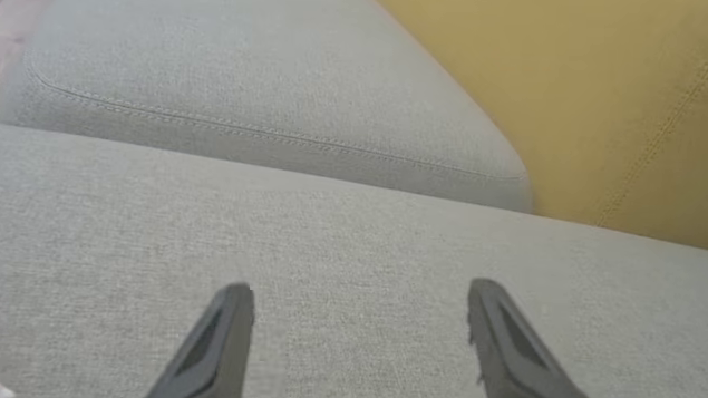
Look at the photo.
nearest pick (the surface at 119,56, the yellow back cushion seen at 624,50):
the surface at 119,56
camera-nearest of the surface at 639,256 and the surface at 481,191:
the surface at 639,256
measured depth of the surface at 419,336:
244 mm
camera depth of the surface at 126,6:
591 mm
camera-nearest of the surface at 220,123 and the surface at 213,40:
the surface at 220,123
line length the surface at 213,40 to the surface at 220,123:
124 mm
